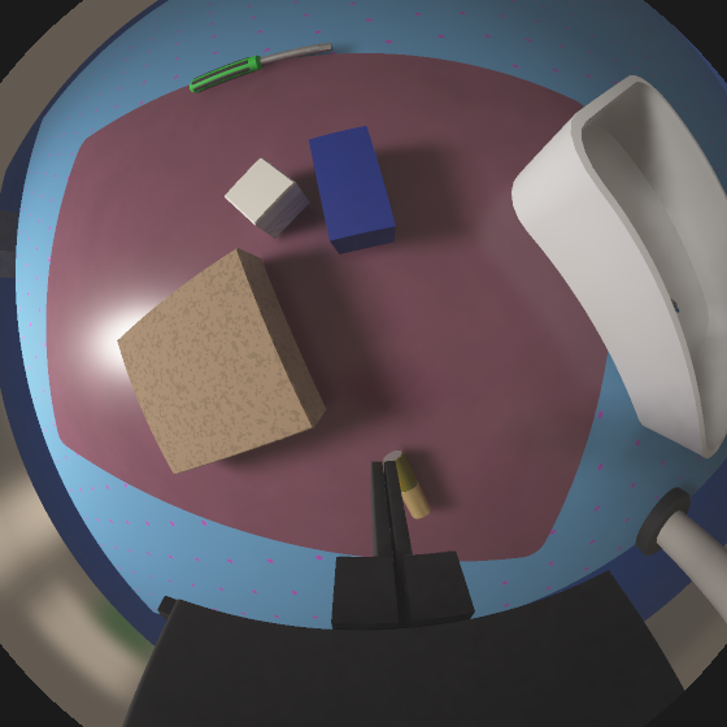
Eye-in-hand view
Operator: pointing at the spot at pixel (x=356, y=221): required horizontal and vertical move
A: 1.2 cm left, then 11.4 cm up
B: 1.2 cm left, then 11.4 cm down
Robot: A: 1.2 cm left, then 11.4 cm up
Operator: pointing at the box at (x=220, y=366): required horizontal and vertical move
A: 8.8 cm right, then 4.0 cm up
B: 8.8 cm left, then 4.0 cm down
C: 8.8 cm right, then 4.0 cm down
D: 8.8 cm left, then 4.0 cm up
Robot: D: 8.8 cm left, then 4.0 cm up
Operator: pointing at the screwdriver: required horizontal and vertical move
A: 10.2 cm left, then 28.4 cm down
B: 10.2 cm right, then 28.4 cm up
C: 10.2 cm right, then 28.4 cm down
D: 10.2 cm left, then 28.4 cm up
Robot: D: 10.2 cm left, then 28.4 cm up
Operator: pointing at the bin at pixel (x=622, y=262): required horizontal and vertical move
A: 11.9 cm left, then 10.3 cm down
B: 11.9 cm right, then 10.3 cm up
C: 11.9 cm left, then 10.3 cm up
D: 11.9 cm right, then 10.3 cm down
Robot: B: 11.9 cm right, then 10.3 cm up
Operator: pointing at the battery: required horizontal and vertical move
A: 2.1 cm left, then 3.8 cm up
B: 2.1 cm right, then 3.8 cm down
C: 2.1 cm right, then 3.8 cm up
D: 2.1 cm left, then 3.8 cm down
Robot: B: 2.1 cm right, then 3.8 cm down
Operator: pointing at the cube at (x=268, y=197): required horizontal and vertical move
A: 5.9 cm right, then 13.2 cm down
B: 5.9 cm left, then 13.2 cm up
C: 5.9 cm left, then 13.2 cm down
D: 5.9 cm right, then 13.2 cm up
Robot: B: 5.9 cm left, then 13.2 cm up
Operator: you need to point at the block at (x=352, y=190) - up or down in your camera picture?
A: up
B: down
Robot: A: up
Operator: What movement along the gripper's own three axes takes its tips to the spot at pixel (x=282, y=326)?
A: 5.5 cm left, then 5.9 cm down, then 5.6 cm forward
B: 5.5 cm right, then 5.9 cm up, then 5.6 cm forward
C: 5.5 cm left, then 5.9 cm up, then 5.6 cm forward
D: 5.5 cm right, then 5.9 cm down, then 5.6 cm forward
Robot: C: 5.5 cm left, then 5.9 cm up, then 5.6 cm forward
